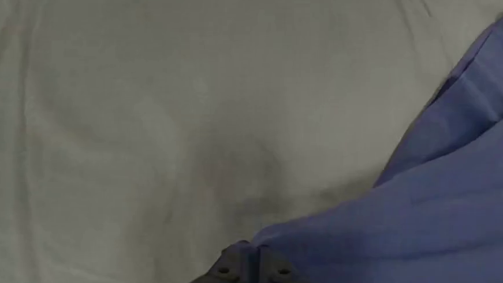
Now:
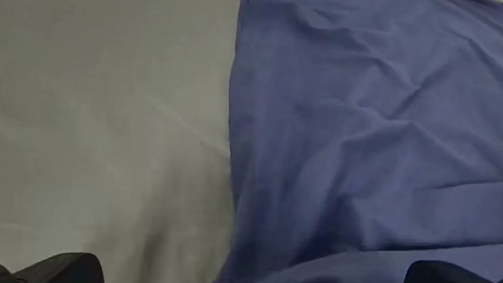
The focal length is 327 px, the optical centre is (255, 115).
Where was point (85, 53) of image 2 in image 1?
[163, 54]
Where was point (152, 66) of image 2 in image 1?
[246, 81]
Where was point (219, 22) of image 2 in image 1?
[318, 31]
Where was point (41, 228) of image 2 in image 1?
[114, 275]
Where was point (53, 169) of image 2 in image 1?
[129, 202]
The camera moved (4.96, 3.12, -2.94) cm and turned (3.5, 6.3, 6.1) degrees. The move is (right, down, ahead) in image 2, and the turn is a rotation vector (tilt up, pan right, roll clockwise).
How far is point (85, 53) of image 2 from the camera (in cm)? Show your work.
In image 1: (163, 54)
Lens distortion: too large to triangulate
Estimated depth ≈ 25.3 cm
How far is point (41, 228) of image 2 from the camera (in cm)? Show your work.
In image 1: (114, 275)
Lens distortion: too large to triangulate
Estimated depth ≈ 16.1 cm
